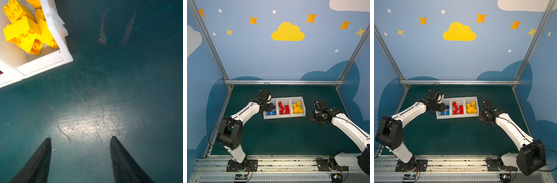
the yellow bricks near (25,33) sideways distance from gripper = 8.7 centimetres left
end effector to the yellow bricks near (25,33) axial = 13.1 centimetres
